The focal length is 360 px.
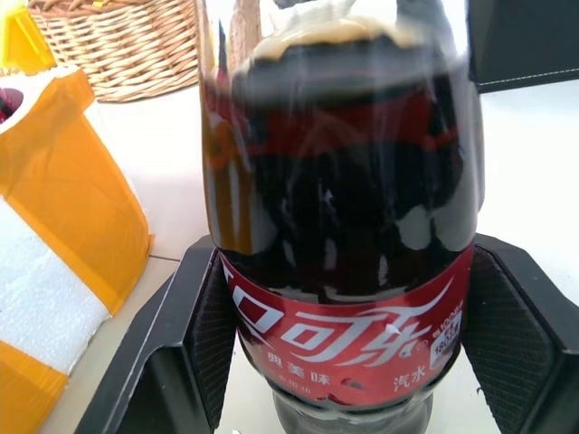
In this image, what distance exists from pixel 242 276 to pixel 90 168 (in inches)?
5.04

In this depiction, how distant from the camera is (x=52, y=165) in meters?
0.138

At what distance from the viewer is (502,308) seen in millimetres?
65

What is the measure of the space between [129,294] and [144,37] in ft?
0.867

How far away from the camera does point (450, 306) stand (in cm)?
6.2

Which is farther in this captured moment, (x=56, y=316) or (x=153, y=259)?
(x=153, y=259)

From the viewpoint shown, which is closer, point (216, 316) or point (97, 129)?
point (216, 316)

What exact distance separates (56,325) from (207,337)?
116 mm

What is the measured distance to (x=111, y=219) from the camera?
172 mm

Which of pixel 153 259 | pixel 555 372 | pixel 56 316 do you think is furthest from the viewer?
pixel 153 259

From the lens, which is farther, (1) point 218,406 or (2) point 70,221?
(2) point 70,221

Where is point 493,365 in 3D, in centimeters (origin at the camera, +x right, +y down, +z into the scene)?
(4.0, 2.9, 6.8)

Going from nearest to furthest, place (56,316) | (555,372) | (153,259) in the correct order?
1. (555,372)
2. (56,316)
3. (153,259)

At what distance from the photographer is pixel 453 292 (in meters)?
0.061

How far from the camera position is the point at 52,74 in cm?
14.5

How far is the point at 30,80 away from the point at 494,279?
0.567ft

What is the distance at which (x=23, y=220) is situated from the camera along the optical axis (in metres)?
0.126

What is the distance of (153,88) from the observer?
0.364m

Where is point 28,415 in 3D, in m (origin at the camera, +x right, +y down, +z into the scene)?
(-0.099, 0.077, 0.136)

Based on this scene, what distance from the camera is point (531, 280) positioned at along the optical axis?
0.063 metres

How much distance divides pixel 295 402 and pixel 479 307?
0.041m

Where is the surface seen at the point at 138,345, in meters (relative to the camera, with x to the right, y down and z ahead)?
(-0.023, 0.021, 0.057)

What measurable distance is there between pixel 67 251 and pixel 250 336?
0.375 feet
